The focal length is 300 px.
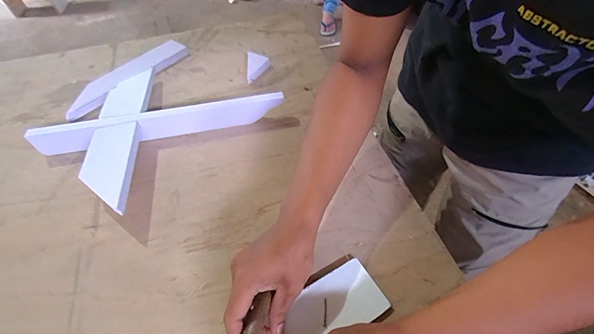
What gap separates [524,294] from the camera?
0.915 ft

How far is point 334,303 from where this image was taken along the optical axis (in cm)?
36.2

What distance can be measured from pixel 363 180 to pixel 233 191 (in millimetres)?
210

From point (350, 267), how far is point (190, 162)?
0.318m

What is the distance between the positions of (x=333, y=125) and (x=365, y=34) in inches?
4.56

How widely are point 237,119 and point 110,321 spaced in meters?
0.361

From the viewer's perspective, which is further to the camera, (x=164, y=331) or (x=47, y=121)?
(x=47, y=121)

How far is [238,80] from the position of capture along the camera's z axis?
0.655 m

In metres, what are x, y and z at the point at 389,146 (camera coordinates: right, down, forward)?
(0.205, -0.046, 0.654)

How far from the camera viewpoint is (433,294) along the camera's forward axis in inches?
14.74

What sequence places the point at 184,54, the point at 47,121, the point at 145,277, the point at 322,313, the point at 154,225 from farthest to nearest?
1. the point at 184,54
2. the point at 47,121
3. the point at 154,225
4. the point at 145,277
5. the point at 322,313

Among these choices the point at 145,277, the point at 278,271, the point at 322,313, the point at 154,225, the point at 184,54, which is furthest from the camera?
the point at 184,54

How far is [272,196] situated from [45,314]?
0.323 meters

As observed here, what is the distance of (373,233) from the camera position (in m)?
0.426

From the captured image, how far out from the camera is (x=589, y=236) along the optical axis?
276 mm

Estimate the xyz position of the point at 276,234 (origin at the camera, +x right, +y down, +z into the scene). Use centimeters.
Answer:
(-2.3, 7.7, 33.8)

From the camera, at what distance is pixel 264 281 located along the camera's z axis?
12.37 inches

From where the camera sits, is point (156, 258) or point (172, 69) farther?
point (172, 69)

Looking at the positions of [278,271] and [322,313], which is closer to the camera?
[278,271]

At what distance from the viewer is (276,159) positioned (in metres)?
0.514

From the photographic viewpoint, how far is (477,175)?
0.510m

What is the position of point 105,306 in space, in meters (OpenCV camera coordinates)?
(-0.241, 0.176, 0.374)

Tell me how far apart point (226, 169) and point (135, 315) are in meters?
0.239
